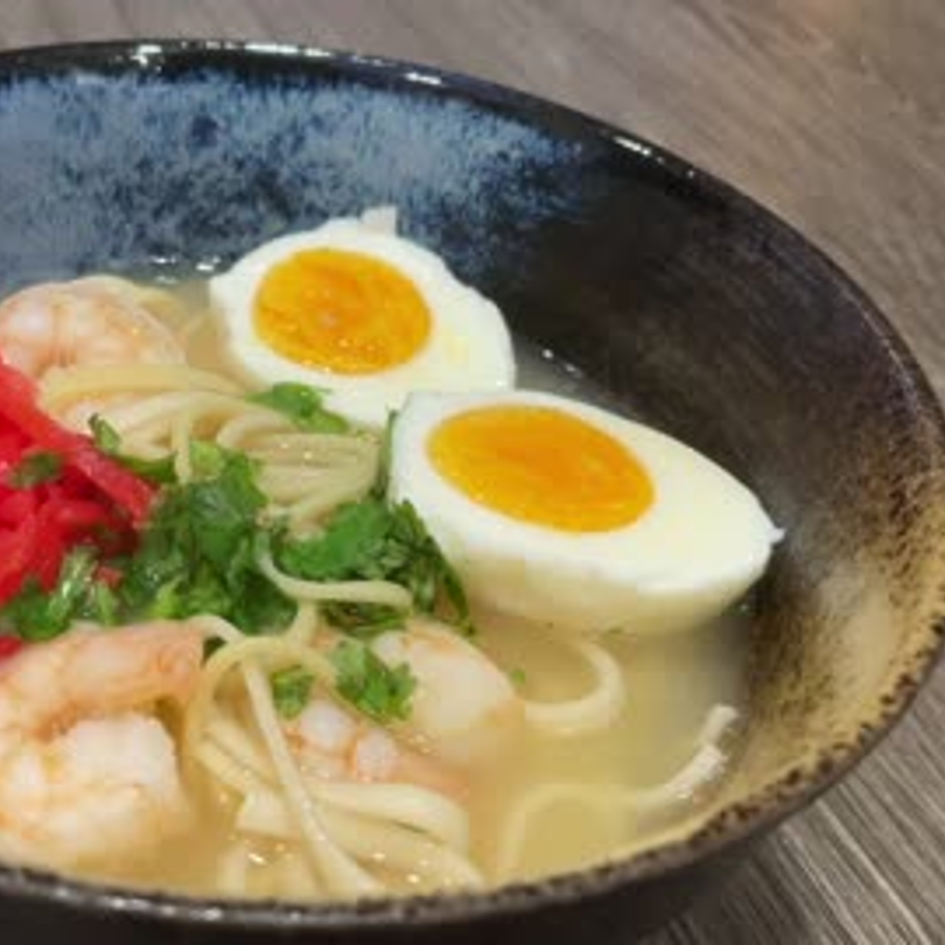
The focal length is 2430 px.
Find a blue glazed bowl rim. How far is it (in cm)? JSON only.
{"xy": [138, 901], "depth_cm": 26.0}
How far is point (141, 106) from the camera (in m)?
0.412
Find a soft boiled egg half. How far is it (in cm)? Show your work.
Location: (575, 512)
Edges: (393, 446), (757, 575)
Size in pixels = sqrt((757 - 393)**2 + (575 - 446)**2) = 386 px
True size ~ 5.9 cm
Distance from the camera = focal length * true size / size in pixels = 2430 * 5.9 / 386 = 37.1 cm
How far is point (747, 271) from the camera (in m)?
0.377
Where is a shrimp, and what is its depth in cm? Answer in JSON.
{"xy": [75, 743], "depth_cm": 32.3}
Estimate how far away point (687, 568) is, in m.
0.365
